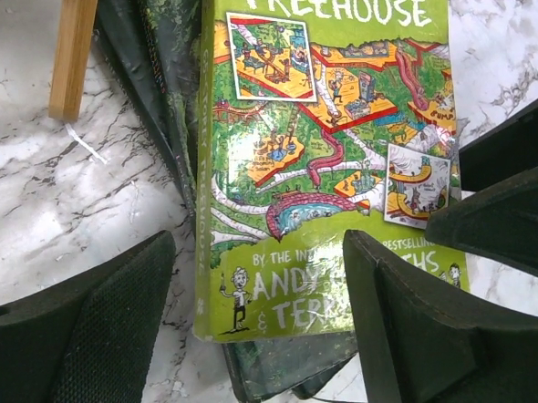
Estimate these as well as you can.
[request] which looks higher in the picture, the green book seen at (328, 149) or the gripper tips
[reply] The green book seen at (328, 149).
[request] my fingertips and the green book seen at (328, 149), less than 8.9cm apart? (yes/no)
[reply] Yes.
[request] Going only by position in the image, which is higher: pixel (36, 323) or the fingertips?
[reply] The fingertips.
